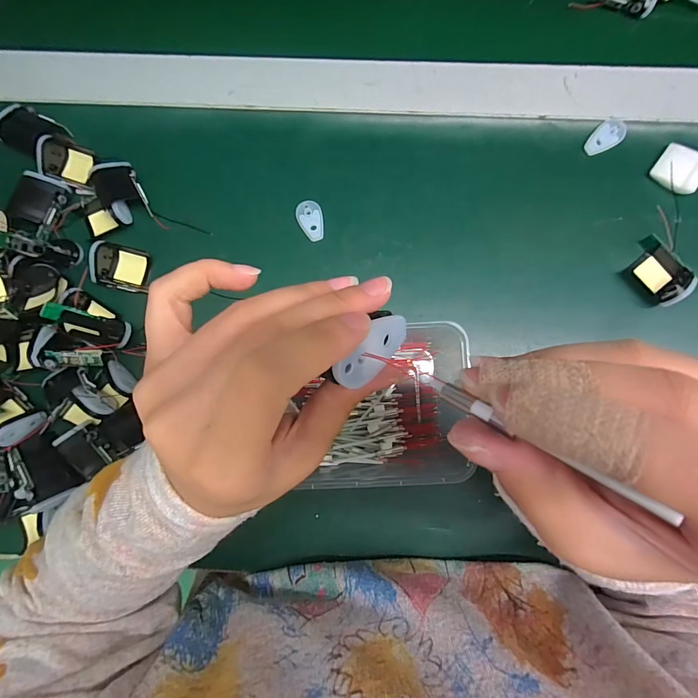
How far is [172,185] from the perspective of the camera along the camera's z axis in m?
0.342

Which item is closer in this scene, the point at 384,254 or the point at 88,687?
the point at 88,687

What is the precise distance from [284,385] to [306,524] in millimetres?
252

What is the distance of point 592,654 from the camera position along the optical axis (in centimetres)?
21.5

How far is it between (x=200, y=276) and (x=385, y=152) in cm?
26.0

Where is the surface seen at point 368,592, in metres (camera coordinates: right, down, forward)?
(0.013, 0.165, 0.256)

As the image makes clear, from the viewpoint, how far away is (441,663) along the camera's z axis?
0.208 meters

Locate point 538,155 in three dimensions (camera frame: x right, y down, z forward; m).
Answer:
(0.166, -0.170, 0.333)

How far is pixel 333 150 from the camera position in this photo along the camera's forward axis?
1.103ft

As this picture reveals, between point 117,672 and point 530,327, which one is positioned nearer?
point 117,672

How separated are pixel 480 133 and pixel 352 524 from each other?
35.3cm

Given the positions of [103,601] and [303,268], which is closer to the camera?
[103,601]

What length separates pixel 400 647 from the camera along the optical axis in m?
0.220

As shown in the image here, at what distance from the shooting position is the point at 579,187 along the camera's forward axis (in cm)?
33.0

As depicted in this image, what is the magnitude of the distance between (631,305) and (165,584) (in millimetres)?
412

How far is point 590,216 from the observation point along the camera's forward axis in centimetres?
32.4

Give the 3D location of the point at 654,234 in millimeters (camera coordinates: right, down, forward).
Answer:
(250, -93, 310)

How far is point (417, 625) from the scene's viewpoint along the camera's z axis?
229mm

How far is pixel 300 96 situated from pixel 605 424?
369 millimetres

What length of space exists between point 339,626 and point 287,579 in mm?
68

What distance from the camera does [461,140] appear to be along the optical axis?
0.333 m
